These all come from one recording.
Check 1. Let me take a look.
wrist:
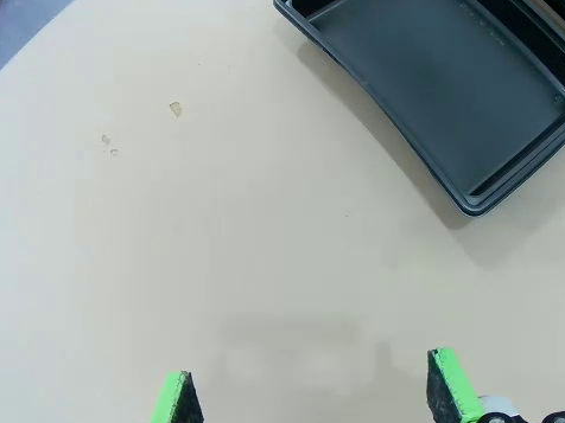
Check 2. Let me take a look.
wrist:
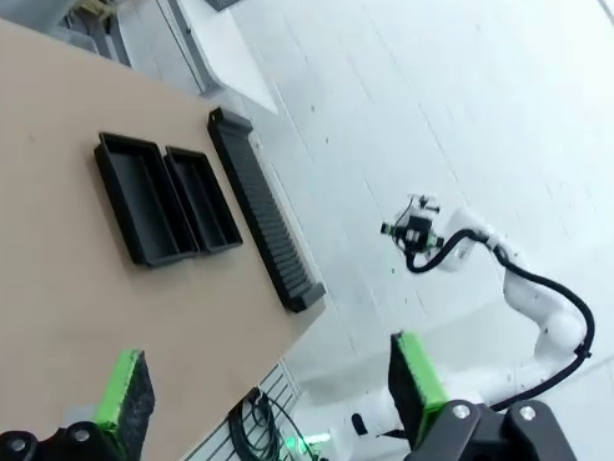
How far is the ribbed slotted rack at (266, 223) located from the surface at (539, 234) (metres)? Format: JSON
{"estimate_m": 1.465}
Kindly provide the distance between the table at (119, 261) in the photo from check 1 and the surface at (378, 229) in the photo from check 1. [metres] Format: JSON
{"estimate_m": 0.169}
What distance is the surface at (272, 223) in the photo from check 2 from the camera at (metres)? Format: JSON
{"estimate_m": 1.027}
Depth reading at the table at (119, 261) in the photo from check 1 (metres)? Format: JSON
{"estimate_m": 0.274}
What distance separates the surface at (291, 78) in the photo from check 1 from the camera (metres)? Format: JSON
{"estimate_m": 0.280}
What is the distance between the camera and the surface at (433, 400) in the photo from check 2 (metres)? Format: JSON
{"estimate_m": 0.107}
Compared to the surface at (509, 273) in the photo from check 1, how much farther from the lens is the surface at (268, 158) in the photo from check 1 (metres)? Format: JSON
{"estimate_m": 0.042}
